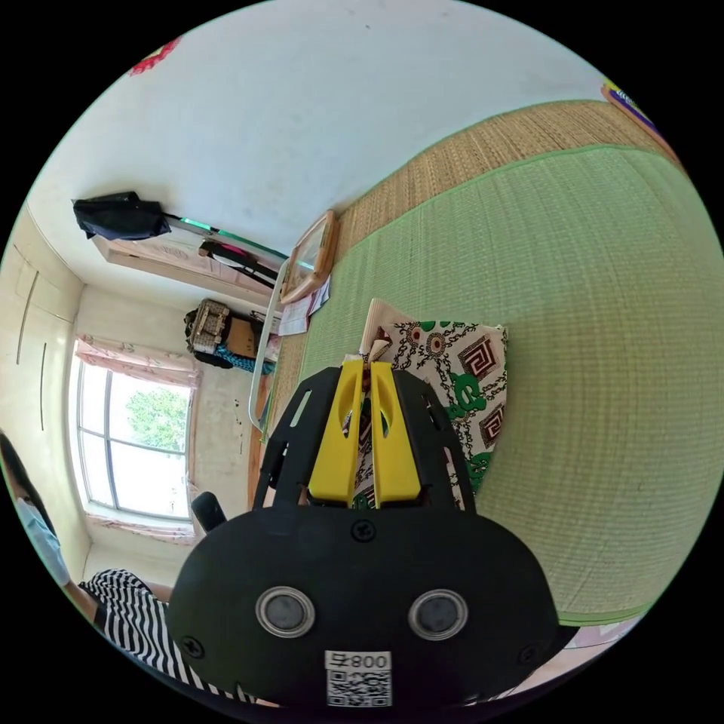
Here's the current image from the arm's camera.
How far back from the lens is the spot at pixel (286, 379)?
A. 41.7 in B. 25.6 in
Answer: A
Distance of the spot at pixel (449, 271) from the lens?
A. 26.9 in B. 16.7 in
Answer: B
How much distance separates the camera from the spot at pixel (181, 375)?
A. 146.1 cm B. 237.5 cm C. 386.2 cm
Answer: B
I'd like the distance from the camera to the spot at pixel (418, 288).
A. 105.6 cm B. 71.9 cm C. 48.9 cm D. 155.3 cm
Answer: C
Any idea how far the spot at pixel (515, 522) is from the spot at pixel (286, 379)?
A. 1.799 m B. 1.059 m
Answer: B
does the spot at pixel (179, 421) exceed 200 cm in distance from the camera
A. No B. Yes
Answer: B
